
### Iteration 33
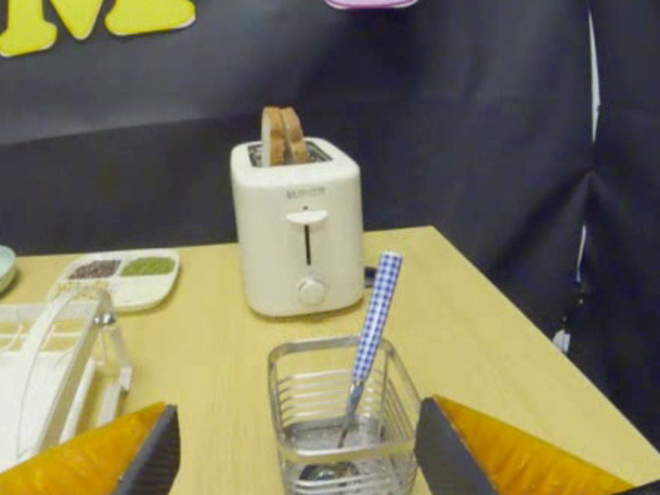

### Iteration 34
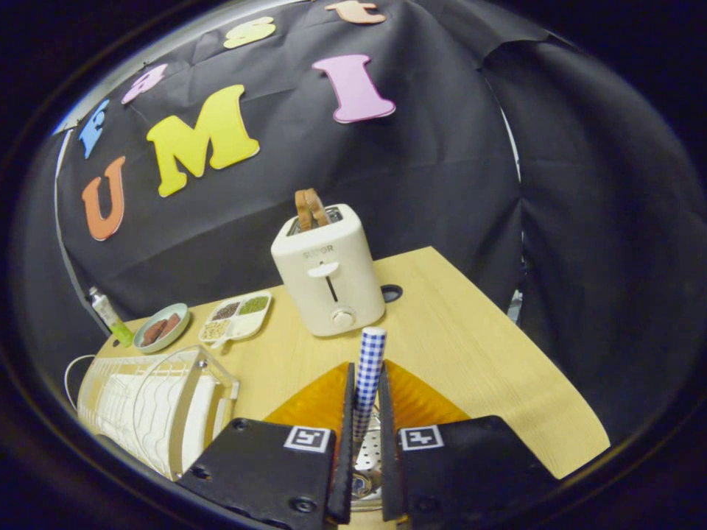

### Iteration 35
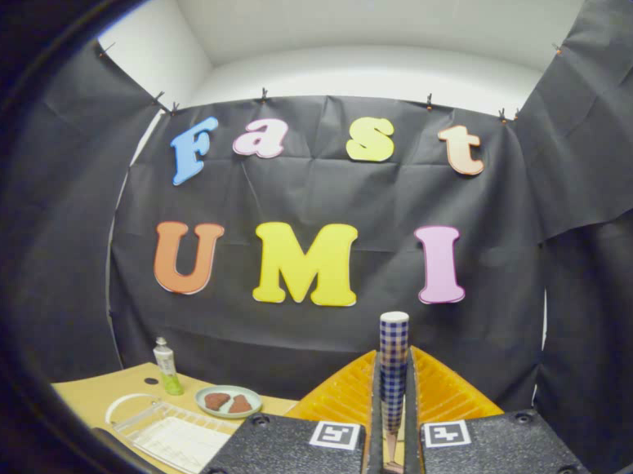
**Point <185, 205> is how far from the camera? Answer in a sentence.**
The distance from the camera to point <185, 205> comes out to 38.0 inches.

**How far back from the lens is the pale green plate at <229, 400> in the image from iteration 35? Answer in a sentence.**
The pale green plate at <229, 400> in the image from iteration 35 lies at roughly 23.7 inches from the camera.

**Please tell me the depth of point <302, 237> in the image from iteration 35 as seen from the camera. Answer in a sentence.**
Along the camera's viewing axis, point <302, 237> in the image from iteration 35 is 35.0 inches out.

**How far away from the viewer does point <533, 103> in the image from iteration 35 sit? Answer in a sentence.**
Relative to the camera, point <533, 103> in the image from iteration 35 sits at a depth of 26.3 inches.

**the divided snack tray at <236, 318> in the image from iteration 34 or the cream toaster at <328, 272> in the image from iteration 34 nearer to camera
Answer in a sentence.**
Between the divided snack tray at <236, 318> in the image from iteration 34 and the cream toaster at <328, 272> in the image from iteration 34, the one closer to the camera is the cream toaster.

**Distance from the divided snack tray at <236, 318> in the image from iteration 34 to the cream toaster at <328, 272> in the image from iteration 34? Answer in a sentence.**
The direct distance between the cream toaster at <328, 272> in the image from iteration 34 and the divided snack tray at <236, 318> in the image from iteration 34 works out to 11.1 inches.

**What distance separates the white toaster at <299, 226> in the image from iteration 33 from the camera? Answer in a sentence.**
The white toaster at <299, 226> in the image from iteration 33 sits 16.7 inches from the camera.

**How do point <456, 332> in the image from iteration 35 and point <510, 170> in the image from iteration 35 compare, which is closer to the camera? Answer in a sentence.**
Weighing point <456, 332> in the image from iteration 35 against point <510, 170> in the image from iteration 35 for camera distance, the nearer is point <456, 332> in the image from iteration 35.

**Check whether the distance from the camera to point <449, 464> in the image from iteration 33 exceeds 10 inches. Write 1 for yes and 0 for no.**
0

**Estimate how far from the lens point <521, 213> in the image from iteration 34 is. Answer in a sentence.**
The camera sees point <521, 213> in the image from iteration 34 at a depth of 23.0 inches.

